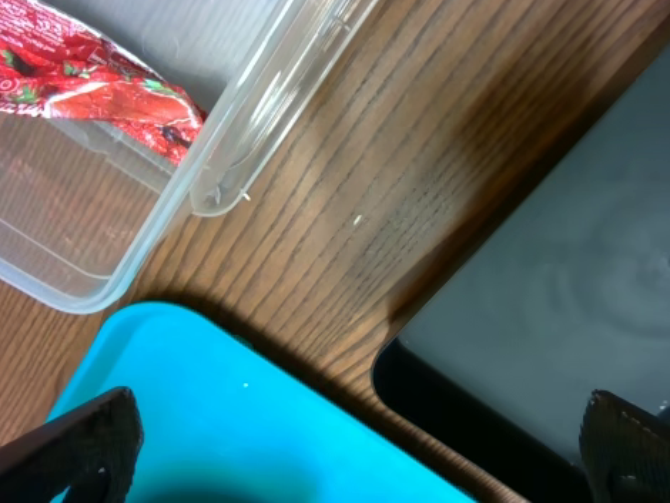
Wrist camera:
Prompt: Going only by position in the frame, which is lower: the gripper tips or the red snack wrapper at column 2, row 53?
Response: The gripper tips

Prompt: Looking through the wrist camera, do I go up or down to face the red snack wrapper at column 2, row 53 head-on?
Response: Up

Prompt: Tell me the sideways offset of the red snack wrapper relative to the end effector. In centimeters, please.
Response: 14.8 centimeters left

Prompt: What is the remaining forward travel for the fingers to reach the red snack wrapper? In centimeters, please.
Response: About 13.3 centimeters

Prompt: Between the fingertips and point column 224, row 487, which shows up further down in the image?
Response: Point column 224, row 487

